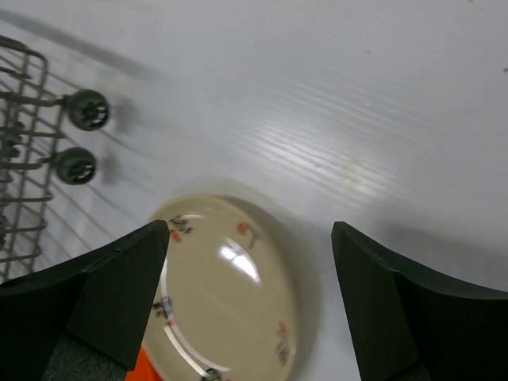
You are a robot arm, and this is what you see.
Q: Of the two upright gridlines in a rule-of-thirds overlay, which one, right or left, is closer to the dish rack at x=44, y=117?
A: left
Q: If a crop mistakenly cut the part of the dish rack at x=44, y=117 out of the photo, which half was removed, right or left?
A: left
